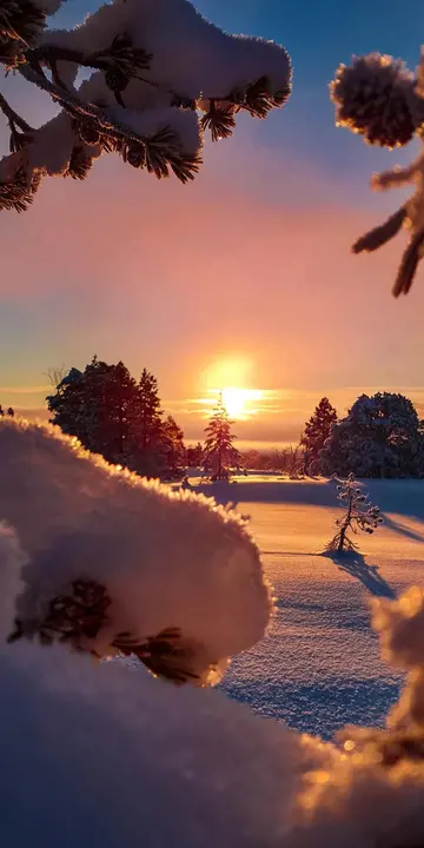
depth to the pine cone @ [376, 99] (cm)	40.0
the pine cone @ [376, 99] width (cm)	4.9
